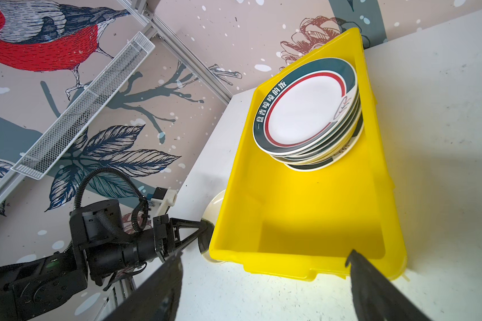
left/right shift for the top plate seen at (304, 107) = Right 7.5cm
hand lateral shift for the yellow plastic bin seen at (294, 219) = Right 5.1cm
gripper advance to level with the top plate seen at (304, 107) = 29.4cm
